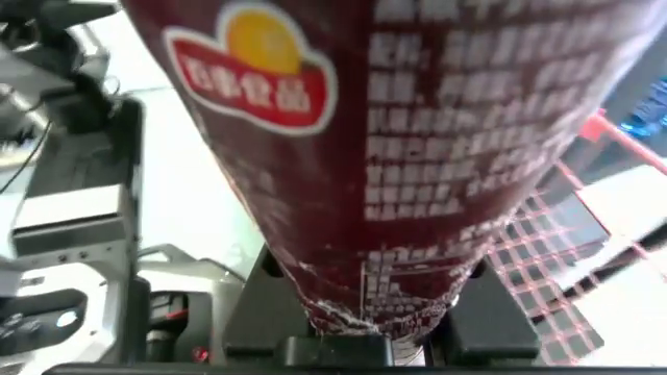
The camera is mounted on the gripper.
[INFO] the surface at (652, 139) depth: 17 inches
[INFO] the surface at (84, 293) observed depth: 16 inches
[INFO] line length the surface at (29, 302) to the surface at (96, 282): 3 inches
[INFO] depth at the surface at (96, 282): 16 inches
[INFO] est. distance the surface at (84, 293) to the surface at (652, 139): 29 inches
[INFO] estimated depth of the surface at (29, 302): 15 inches
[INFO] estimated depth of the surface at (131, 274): 17 inches
